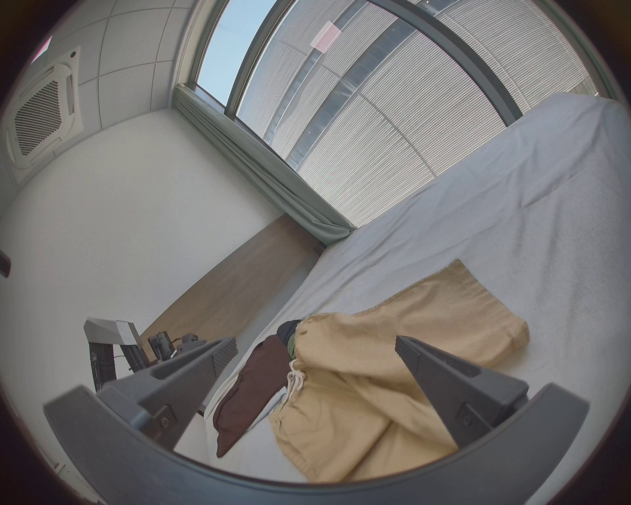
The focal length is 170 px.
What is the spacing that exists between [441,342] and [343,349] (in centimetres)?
18.1

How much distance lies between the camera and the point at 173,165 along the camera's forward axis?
1054 mm

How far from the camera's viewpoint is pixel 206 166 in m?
1.207

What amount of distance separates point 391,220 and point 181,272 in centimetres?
121.4

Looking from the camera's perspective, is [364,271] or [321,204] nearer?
[364,271]

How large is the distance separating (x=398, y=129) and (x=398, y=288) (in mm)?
978

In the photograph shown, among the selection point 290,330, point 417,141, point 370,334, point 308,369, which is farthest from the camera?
point 417,141

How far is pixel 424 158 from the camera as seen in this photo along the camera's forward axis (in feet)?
2.757

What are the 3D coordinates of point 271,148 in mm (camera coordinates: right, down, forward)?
(-365, -902, 1294)

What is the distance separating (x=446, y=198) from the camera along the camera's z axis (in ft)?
1.673

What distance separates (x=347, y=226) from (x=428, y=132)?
829mm

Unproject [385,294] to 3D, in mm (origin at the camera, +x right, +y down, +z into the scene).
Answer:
(182, 105, 408)

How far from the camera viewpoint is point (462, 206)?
1.295ft

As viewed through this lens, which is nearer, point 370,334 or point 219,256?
point 370,334

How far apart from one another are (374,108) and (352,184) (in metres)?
0.540

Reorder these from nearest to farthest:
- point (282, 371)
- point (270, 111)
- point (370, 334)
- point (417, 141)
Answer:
point (370, 334), point (282, 371), point (417, 141), point (270, 111)

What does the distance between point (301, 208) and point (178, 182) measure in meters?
1.003

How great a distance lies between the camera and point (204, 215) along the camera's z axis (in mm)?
1070

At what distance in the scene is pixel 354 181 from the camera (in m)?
1.162

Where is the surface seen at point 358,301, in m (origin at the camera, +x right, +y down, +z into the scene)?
(0.130, 0.141, 0.474)

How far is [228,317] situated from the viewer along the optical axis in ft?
2.898

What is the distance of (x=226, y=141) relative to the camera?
1186 mm

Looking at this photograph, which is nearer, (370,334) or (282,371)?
(370,334)
